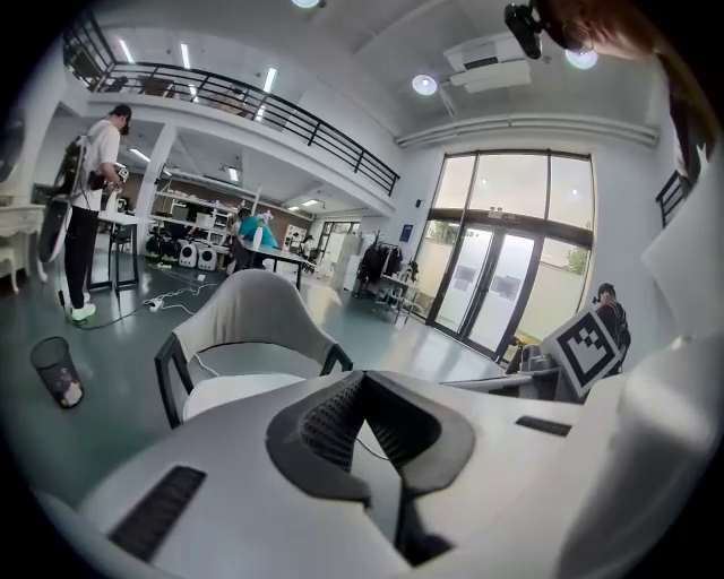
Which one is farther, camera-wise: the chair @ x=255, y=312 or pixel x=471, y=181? pixel x=471, y=181
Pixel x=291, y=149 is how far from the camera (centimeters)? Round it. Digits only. 261
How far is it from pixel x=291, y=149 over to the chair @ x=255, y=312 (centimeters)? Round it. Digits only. 359
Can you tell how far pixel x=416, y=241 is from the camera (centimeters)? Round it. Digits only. 384
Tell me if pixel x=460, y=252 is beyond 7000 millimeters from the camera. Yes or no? No.
